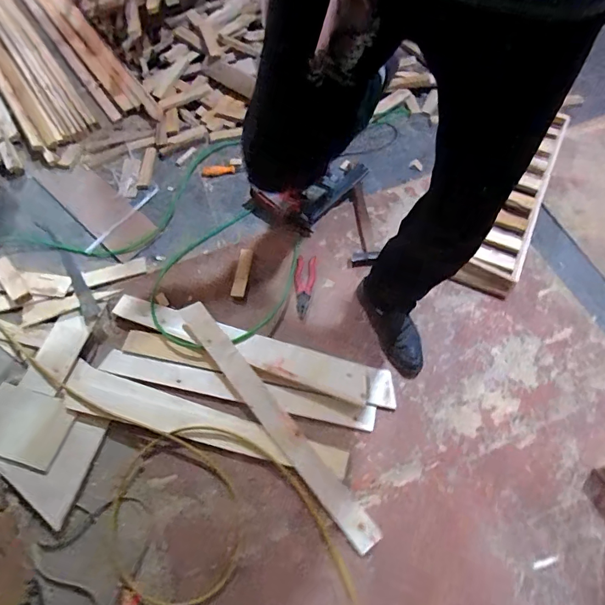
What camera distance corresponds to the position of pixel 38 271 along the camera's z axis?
1191mm

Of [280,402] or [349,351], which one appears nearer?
[280,402]

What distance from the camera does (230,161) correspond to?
1367mm

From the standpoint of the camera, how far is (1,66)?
1522mm

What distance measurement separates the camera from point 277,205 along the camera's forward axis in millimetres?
1238

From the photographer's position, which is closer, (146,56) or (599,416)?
(599,416)

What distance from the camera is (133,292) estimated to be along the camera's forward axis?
1.139 meters

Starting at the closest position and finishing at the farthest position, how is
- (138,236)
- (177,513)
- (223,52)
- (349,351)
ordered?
1. (177,513)
2. (349,351)
3. (138,236)
4. (223,52)

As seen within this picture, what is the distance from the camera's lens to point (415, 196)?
4.257 ft

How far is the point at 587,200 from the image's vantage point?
1293mm

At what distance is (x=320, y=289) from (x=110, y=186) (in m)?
0.755

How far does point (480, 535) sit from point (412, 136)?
120.0 cm

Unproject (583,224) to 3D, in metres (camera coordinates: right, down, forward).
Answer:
(0.866, -0.239, 1.258)

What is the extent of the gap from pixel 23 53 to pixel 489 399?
2012 mm

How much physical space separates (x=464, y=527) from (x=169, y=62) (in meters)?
1.709

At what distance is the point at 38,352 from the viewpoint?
106.9 cm

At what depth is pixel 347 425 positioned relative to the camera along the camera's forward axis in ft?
3.184

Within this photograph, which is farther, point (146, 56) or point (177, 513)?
point (146, 56)

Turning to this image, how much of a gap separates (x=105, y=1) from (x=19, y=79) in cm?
44.2

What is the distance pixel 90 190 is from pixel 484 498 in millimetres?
1383

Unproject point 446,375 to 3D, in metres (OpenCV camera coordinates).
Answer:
(0.365, 0.186, 1.036)

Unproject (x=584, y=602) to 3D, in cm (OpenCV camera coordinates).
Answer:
(56.8, 60.3, 82.1)

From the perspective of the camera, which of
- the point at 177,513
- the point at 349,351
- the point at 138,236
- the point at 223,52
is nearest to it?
the point at 177,513
